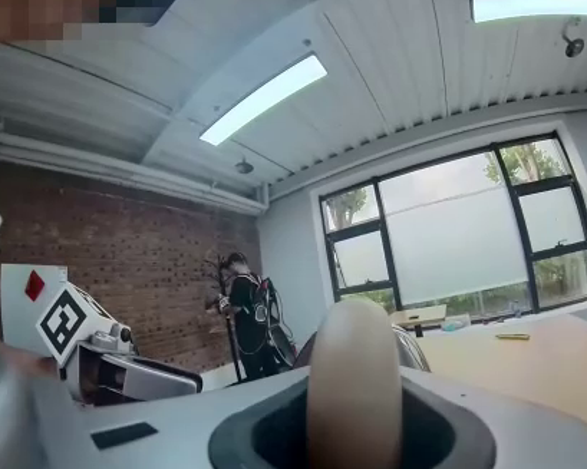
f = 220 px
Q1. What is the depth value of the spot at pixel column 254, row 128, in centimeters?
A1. 234.3

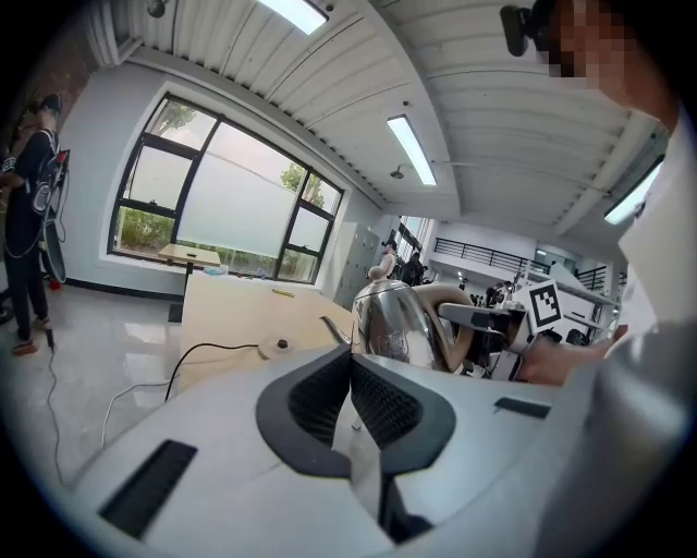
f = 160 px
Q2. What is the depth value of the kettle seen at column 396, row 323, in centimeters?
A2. 20.6

